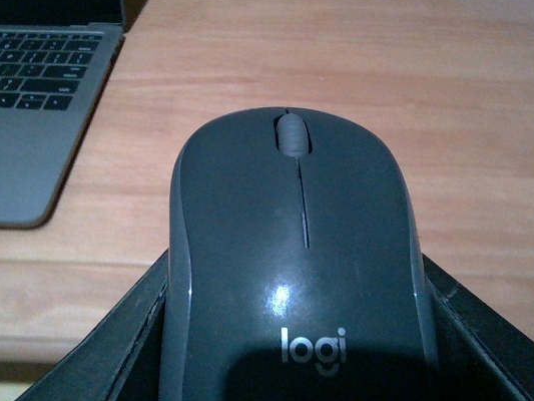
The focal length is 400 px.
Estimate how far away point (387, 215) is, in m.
0.084
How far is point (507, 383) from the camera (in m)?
0.060
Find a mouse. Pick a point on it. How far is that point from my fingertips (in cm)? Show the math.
Where the fingertips would meet: pixel (286, 256), depth ≈ 10.0 cm
Mouse: pixel (298, 297), depth ≈ 7.1 cm
Ahead = object depth - fingertip depth = 7.1 - 10.0 = -2.9 cm
Right of the fingertips ≈ 0.0 cm
Down from the fingertips ≈ 0.1 cm
Total distance = √(ahead² + right² + down²) = √((-2.9)² + 0.0² + 0.1²) = 2.9 cm
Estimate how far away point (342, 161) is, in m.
0.092
